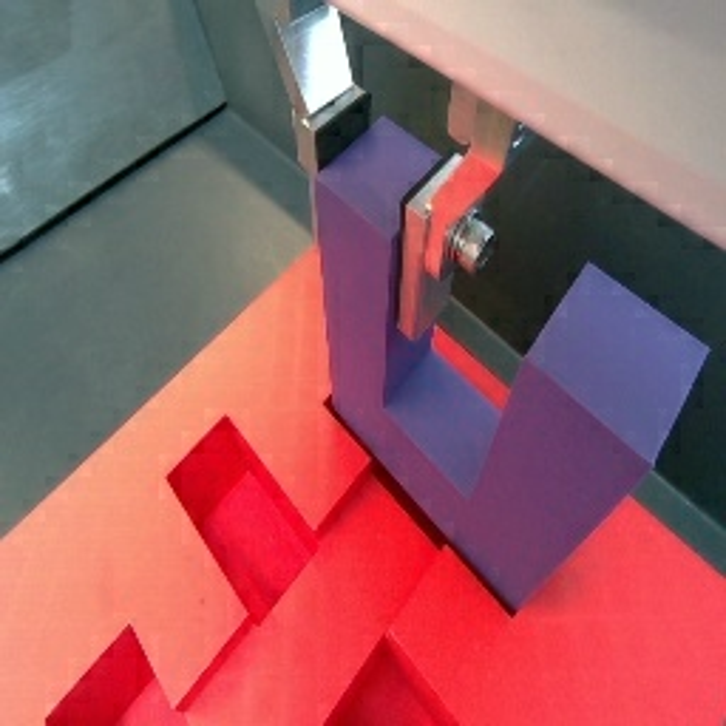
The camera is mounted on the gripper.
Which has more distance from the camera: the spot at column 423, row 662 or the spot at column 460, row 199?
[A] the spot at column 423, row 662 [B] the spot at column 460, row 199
A

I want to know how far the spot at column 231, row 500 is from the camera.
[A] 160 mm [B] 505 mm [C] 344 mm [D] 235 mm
D

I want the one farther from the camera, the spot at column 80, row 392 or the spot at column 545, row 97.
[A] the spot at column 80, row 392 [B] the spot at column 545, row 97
A

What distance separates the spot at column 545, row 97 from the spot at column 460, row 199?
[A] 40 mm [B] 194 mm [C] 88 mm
A

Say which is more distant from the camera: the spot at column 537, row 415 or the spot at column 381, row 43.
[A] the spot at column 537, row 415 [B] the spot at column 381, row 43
B

